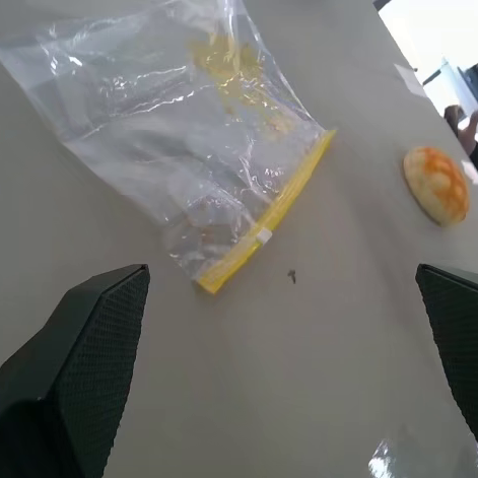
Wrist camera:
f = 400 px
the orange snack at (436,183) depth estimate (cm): 41.7
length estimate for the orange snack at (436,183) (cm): 9.4
